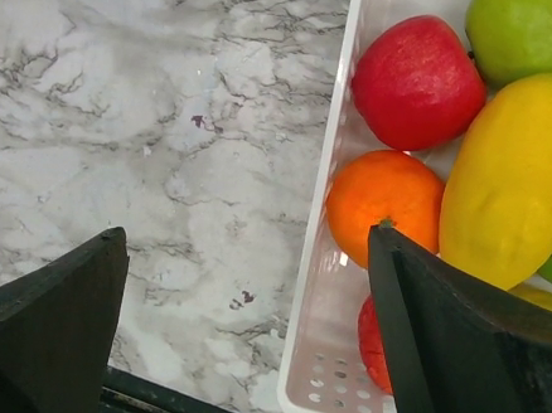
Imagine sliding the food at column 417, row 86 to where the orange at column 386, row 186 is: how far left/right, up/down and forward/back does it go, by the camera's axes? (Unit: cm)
1.4 cm to the left / 5.4 cm down / 1.4 cm forward.
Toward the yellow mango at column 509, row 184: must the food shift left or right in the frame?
Right.
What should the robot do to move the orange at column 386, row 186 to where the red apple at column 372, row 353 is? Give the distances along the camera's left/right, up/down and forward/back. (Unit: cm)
0.4 cm to the left / 10.0 cm down / 1.8 cm forward.
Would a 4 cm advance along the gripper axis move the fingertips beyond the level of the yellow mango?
No.
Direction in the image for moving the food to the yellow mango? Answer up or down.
Down.
